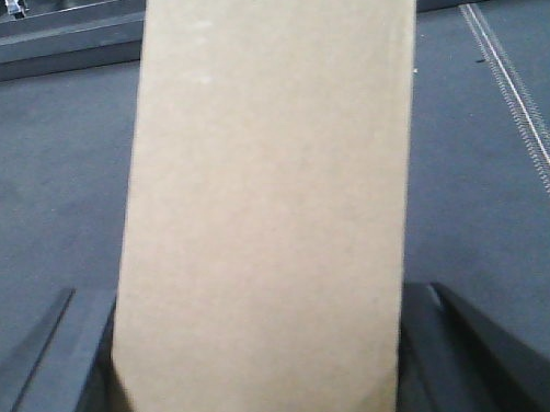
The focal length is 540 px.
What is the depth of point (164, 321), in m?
0.094
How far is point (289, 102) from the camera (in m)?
0.096
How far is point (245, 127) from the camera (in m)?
0.096
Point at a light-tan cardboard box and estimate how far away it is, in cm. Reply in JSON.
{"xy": [255, 345], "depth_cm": 9.3}
